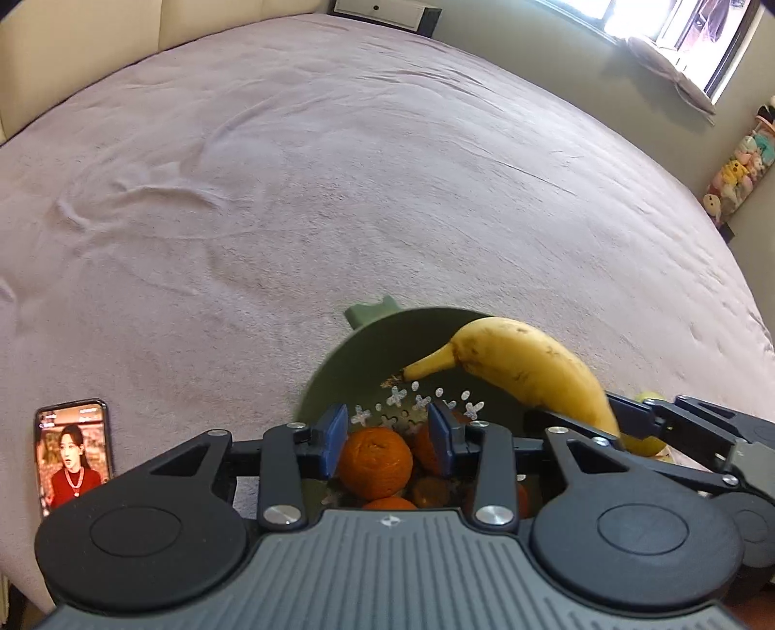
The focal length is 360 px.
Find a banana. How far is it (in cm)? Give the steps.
Position in the image: (502, 351)
Opposite edges: (512, 395), (530, 326)
Span in the image = sqrt((530 - 512)^2 + (395 - 326)^2) = 71 px
True span: about 3.8 cm
Depth = focal length * true span / span in the image = 360 * 3.8 / 71 = 19.3 cm
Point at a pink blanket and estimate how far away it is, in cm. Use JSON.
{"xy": [197, 215], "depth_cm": 31.4}
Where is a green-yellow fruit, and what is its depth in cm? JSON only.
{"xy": [647, 447], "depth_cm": 26.0}
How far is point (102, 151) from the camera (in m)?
0.334
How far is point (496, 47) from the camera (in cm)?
155.0
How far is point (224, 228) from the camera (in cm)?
31.3
